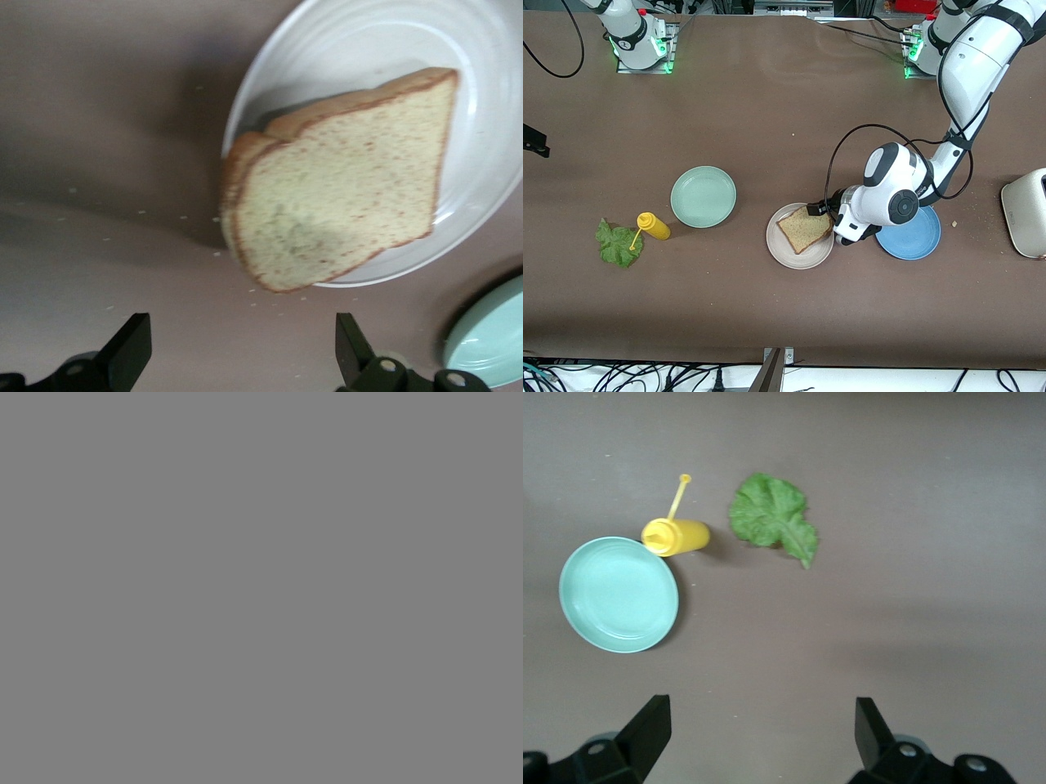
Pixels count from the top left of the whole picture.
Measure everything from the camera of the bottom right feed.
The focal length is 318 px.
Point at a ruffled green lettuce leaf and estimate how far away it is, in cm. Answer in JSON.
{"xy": [772, 519], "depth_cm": 51.0}
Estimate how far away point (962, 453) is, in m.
0.494
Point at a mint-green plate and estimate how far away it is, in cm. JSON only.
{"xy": [619, 594], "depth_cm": 54.2}
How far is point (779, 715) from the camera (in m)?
0.584
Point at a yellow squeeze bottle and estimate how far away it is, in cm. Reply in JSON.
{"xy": [678, 535], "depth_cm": 39.5}
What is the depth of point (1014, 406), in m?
0.481
